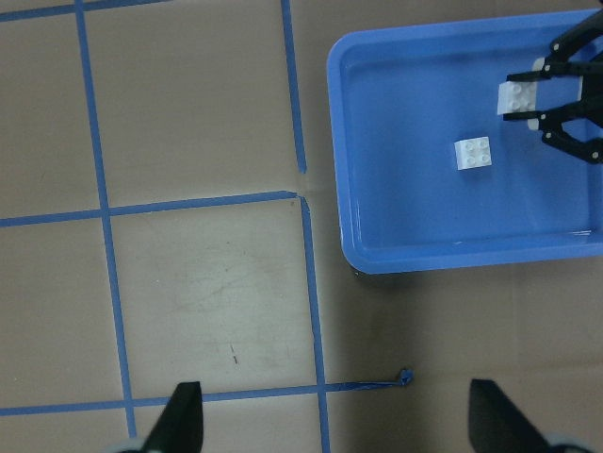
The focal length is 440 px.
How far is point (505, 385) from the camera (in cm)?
53.1
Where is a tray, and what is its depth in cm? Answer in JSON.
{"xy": [413, 90], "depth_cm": 50.4}
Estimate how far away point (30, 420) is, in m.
0.550
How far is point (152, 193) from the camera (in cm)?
52.4
